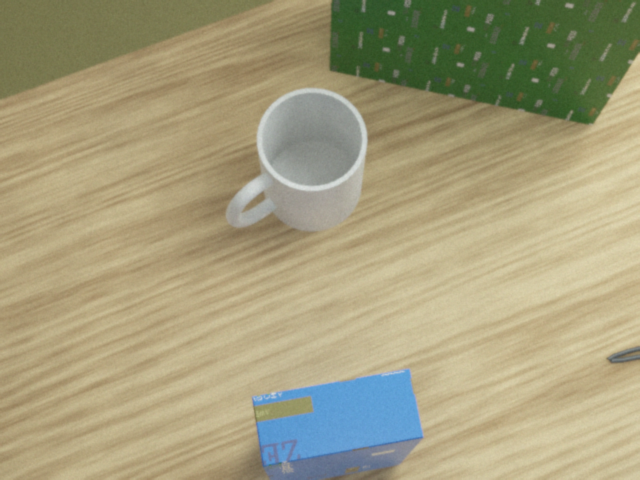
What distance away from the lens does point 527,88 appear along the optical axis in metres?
0.784

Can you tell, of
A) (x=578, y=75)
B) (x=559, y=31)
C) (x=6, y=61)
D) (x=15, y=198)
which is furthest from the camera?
(x=6, y=61)

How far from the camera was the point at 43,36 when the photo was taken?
1619mm

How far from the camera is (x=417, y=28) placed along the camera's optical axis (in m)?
0.736

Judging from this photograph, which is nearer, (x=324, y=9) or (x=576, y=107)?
(x=576, y=107)

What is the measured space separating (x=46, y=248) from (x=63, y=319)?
0.055m

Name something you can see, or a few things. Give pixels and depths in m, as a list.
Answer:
- mug [306, 156]: 0.808 m

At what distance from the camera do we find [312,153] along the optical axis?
0.808m

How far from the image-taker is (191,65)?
0.833 m

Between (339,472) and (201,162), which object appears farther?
(201,162)

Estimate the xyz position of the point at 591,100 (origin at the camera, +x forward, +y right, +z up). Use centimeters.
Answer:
(78.0, 19.6, 10.1)

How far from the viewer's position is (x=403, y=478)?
29.33 inches

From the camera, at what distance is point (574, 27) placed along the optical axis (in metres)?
0.689

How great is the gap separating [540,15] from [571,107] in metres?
0.130

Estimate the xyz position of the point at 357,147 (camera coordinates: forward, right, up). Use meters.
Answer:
(0.761, 0.026, 0.065)

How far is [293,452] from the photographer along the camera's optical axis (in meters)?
0.577

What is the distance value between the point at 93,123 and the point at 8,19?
0.895 meters

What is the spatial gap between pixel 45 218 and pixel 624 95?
44.7 centimetres
